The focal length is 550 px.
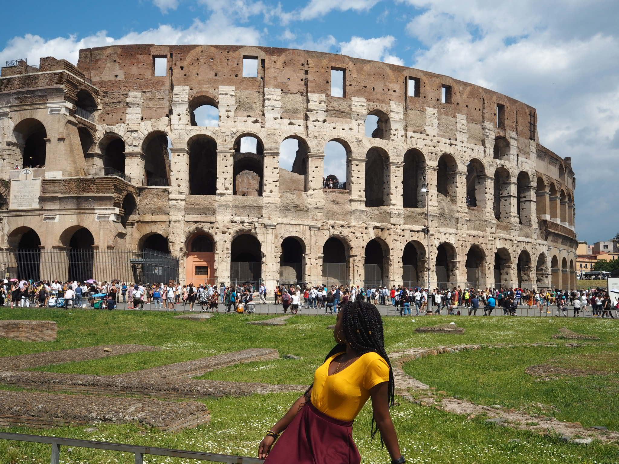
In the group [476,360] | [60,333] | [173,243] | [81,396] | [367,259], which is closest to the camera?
[81,396]

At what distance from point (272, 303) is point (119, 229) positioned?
27.2ft

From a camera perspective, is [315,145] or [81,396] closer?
[81,396]

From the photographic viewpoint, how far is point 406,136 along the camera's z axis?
3191 centimetres

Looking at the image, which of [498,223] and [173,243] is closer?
[173,243]

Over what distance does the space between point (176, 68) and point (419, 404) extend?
1036 inches

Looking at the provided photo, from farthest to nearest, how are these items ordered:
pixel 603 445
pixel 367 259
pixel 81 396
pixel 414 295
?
pixel 367 259 > pixel 414 295 > pixel 81 396 > pixel 603 445

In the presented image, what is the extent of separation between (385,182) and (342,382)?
95.6 ft

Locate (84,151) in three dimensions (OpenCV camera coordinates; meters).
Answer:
(-12.02, -4.30, 29.59)

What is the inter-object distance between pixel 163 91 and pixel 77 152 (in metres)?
5.44

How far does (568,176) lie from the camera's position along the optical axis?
44906mm

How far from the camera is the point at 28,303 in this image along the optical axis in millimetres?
23062

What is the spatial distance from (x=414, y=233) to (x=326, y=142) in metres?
7.22

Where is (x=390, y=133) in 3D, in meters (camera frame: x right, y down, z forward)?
(4.62, -5.61, 31.50)

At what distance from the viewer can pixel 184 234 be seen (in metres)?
28.6

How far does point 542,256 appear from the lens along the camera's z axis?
38719mm

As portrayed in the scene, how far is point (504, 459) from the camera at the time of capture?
196 inches

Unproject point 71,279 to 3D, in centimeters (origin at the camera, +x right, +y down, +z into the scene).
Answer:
(-1190, 237, 2772)

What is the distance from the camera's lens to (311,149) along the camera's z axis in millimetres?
29828

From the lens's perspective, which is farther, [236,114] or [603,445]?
[236,114]

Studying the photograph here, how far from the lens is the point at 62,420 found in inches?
225

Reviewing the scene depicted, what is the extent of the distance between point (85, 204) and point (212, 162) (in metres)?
9.95

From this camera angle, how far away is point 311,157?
2992 centimetres
